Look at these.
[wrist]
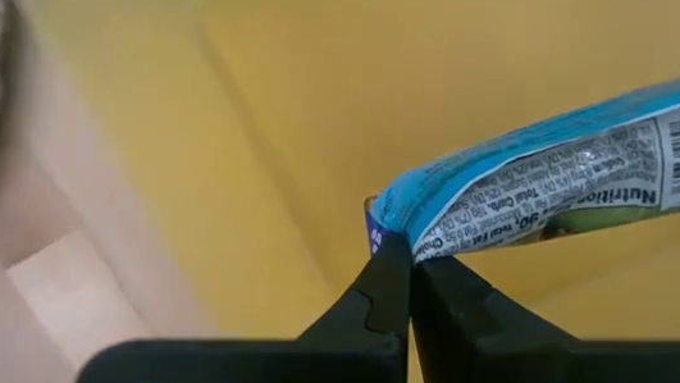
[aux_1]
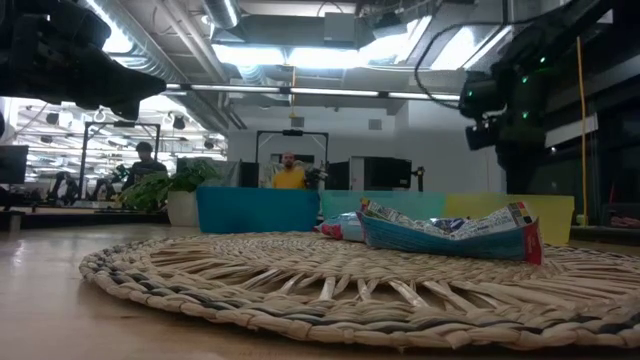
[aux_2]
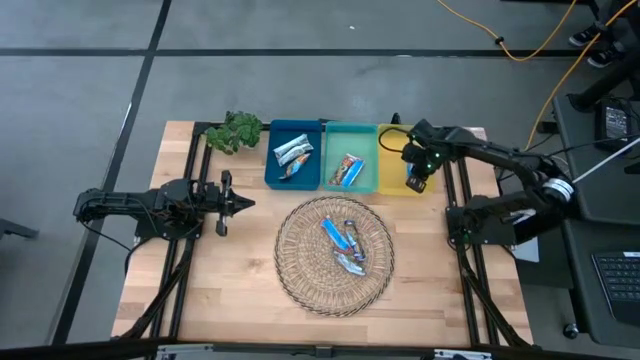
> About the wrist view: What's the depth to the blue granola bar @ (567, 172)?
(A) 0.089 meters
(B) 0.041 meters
A
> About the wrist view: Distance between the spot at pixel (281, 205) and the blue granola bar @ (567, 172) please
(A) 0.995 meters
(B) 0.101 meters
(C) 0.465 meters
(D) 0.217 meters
B
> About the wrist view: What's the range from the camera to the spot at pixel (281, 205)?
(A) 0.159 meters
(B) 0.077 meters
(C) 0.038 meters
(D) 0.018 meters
A
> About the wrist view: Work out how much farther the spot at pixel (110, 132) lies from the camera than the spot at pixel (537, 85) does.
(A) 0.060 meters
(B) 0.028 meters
B
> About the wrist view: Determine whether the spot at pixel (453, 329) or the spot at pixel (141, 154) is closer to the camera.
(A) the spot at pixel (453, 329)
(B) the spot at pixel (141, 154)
A
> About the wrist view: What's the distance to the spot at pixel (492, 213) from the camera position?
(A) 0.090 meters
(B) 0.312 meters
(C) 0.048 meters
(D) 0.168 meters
A
